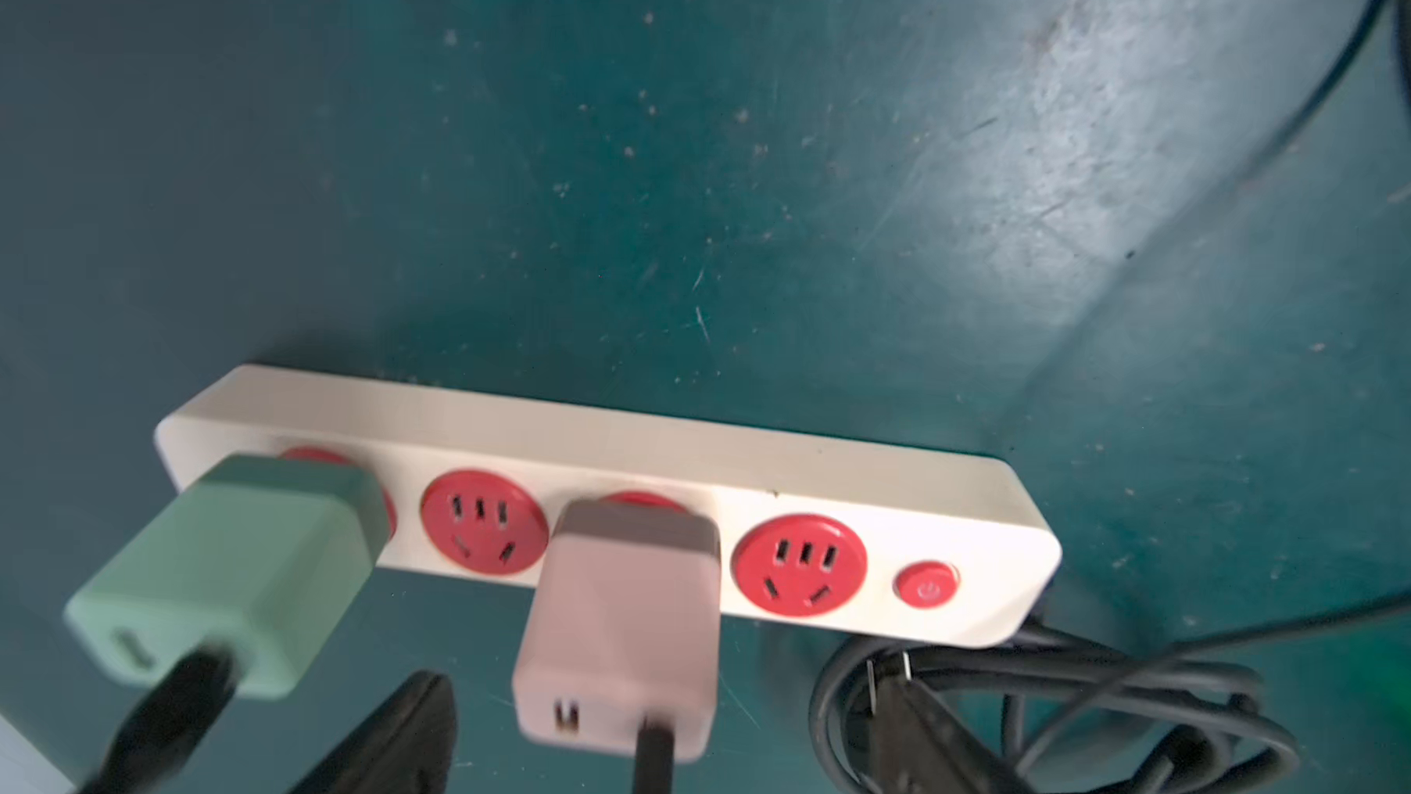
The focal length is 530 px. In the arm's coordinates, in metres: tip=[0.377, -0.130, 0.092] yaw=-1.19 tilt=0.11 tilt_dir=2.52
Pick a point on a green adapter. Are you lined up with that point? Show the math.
Green adapter: at (223, 580)
Going straight down, the gripper lands at: (679, 570)
Gap right in the picture ≈ -0.090 m
Gap up in the picture ≈ 0.011 m
Picture right, in the arm's axes = (cos(yaw), sin(yaw)) = (cos(-1.19), sin(-1.19)) = (0.372, -0.928)
Picture up, in the arm's axes = (-sin(yaw), cos(yaw)) = (0.928, 0.372)
Move = gap right × picture right + gap up × picture up = -0.090 × (0.372, -0.928) + 0.011 × (0.928, 0.372) = (-0.023, 0.088) m
Goal = tip + move = (0.377, -0.130) + (-0.023, 0.088) = (0.354, -0.042) m
Distance to move = √((-0.023)² + 0.088²) = 0.091 m
Lined up (within 0.02 m)? 0.091 ≥ 0.02, so no
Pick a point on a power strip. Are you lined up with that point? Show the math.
Power strip: at (655, 458)
Going straight down, the gripper lands at: (679, 570)
Gap right in the picture ≈ -0.009 m
Gap up in the picture ≈ 0.009 m
Picture right, in the arm's axes = (cos(yaw), sin(yaw)) = (cos(-1.19), sin(-1.19)) = (0.372, -0.928)
Picture up, in the arm's axes = (-sin(yaw), cos(yaw)) = (0.928, 0.372)
Move = gap right × picture right + gap up × picture up = -0.009 × (0.372, -0.928) + 0.009 × (0.928, 0.372) = (0.005, 0.012) m
Goal = tip + move = (0.377, -0.130) + (0.005, 0.012) = (0.382, -0.118) m
Distance to move = √(0.005² + 0.012²) = 0.013 m
Lined up (within 0.02 m)? 0.013 < 0.02, so yes
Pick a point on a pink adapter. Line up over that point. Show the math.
Pink adapter: at (623, 627)
Going straight down, the gripper lands at: (679, 570)
Gap right in the picture ≈ -0.011 m
Gap up in the picture ≈ -0.004 m
Picture right, in the arm's axes = (cos(yaw), sin(yaw)) = (cos(-1.19), sin(-1.19)) = (0.372, -0.928)
Picture up, in the arm's axes = (-sin(yaw), cos(yaw)) = (0.928, 0.372)
Move = gap right × picture right + gap up × picture up = -0.011 × (0.372, -0.928) + (-0.004) × (0.928, 0.372) = (-0.008, 0.009) m
Goal = tip + move = (0.377, -0.130) + (-0.008, 0.009) = (0.369, -0.121) m
Distance to move = √((-0.008)² + 0.009²) = 0.012 m
Lined up to begin with (within 0.02 m)? 0.012 < 0.02, so yes
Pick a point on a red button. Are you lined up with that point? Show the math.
Red button: at (929, 584)
Going straight down, the gripper lands at: (679, 570)
Gap right in the picture ≈ 0.067 m
Gap up in the picture ≈ -0.020 m
Picture right, in the arm's axes = (cos(yaw), sin(yaw)) = (cos(-1.19), sin(-1.19)) = (0.372, -0.928)
Picture up, in the arm's axes = (-sin(yaw), cos(yaw)) = (0.928, 0.372)
Move = gap right × picture right + gap up × picture up = 0.067 × (0.372, -0.928) + (-0.020) × (0.928, 0.372) = (0.006, -0.070) m
Goal = tip + move = (0.377, -0.130) + (0.006, -0.070) = (0.383, -0.200) m
Distance to move = √(0.006² + (-0.070)²) = 0.070 m
Lined up (within 0.02 m)? 0.070 ≥ 0.02, so no
